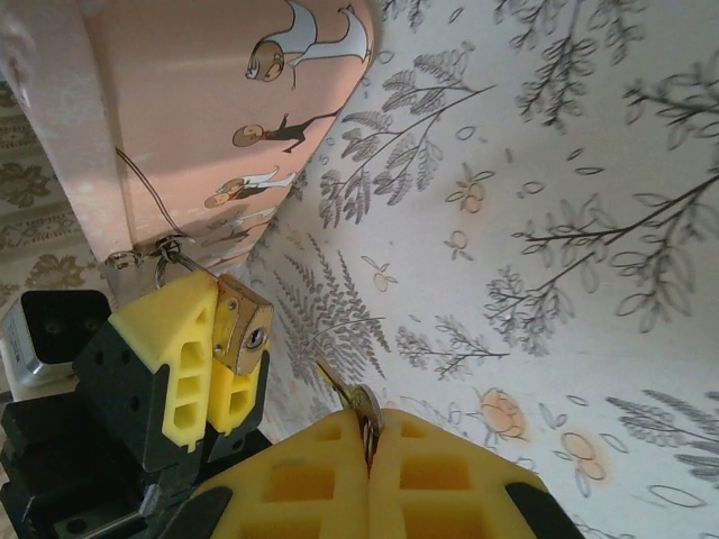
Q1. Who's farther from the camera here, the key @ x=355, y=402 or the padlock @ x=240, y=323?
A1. padlock

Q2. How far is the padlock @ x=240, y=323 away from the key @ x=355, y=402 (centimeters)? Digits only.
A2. 8.5

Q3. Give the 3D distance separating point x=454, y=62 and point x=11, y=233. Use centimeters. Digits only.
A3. 71.6

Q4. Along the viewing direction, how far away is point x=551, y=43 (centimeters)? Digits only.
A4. 8.7

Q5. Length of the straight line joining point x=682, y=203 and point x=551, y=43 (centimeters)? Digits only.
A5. 4.0

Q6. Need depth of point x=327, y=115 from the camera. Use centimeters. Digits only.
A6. 15.0

